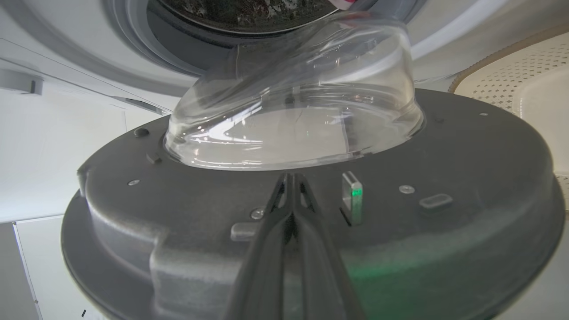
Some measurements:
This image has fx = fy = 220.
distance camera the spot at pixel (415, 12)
257 mm
